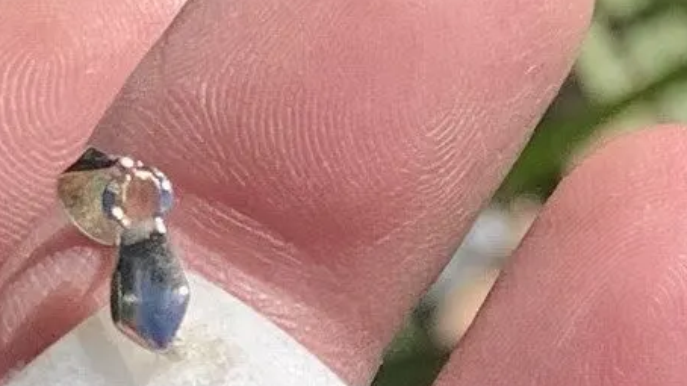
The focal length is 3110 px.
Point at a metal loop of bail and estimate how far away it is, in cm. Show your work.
Location: (135, 239)
Opposite edges: (91, 147), (170, 345)
Size in the image = sqrt((170 - 91)**2 + (345 - 147)**2) = 213 px
True size ~ 1.1 cm
Depth = focal length * true size / size in the image = 3110 * 1.1 / 213 = 16.1 cm
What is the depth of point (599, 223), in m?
0.166
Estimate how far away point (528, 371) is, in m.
0.165
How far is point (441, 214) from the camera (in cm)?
16.8
